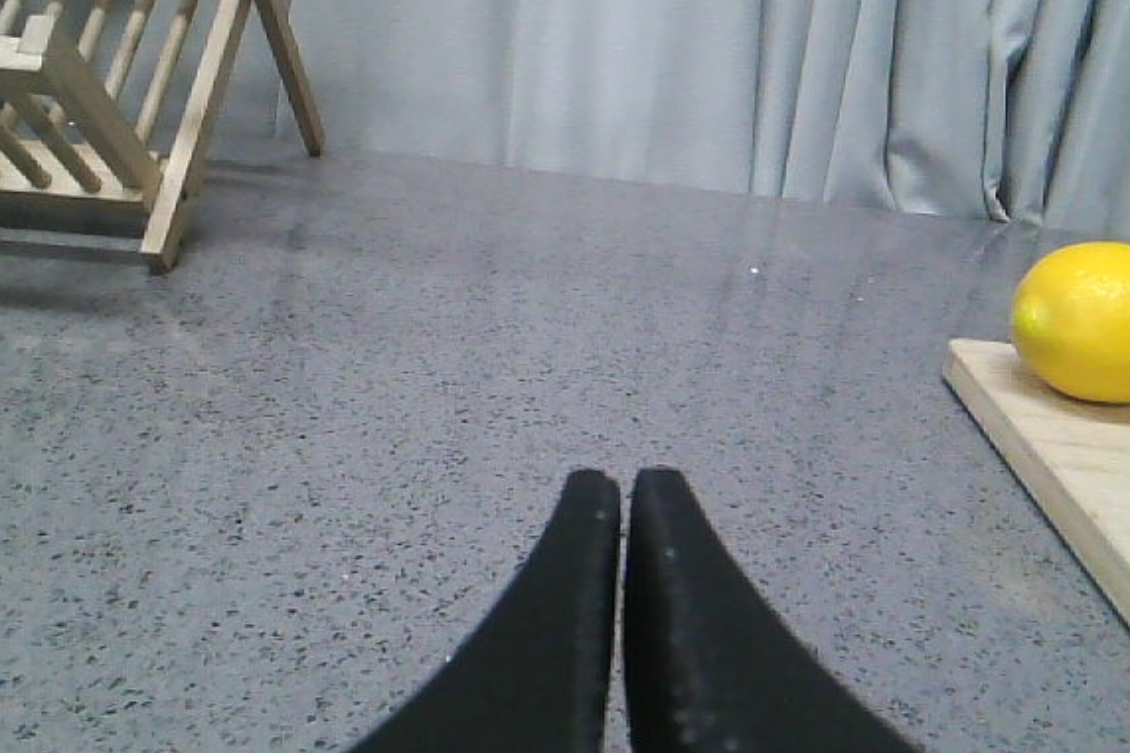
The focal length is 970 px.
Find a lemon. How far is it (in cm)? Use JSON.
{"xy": [1119, 325], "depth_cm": 36.9}
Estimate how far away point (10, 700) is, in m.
0.219
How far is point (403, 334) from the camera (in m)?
0.435
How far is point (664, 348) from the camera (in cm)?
45.4
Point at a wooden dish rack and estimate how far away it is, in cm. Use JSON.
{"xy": [119, 16], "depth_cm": 55.5}
